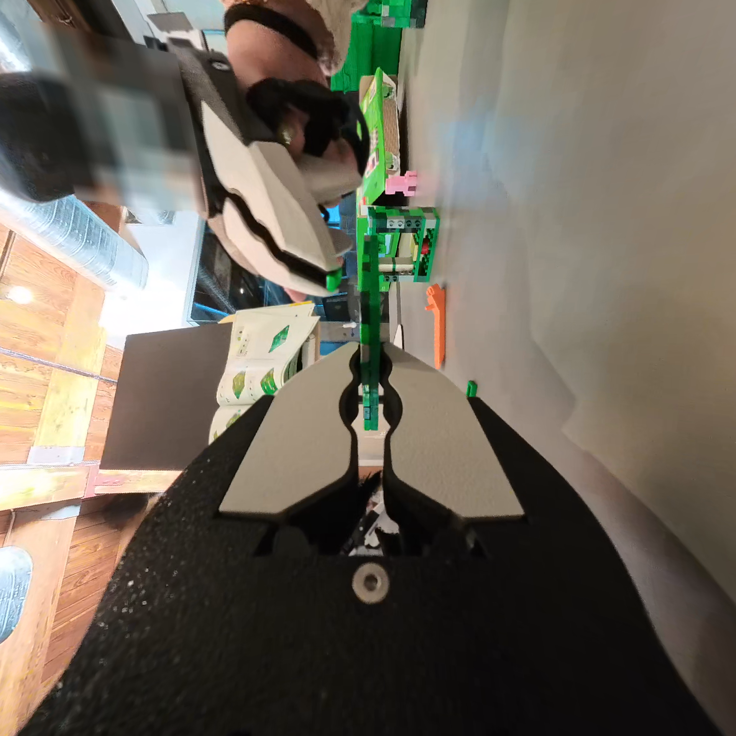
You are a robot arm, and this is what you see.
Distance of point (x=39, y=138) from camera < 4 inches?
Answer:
No
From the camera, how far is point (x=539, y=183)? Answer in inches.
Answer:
5.0 inches
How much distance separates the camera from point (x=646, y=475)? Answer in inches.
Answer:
3.1 inches
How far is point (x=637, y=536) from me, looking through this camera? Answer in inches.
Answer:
3.2 inches
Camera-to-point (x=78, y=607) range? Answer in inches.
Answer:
115.0 inches
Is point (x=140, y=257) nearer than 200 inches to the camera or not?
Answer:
Yes
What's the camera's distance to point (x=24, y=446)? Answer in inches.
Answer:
97.0 inches
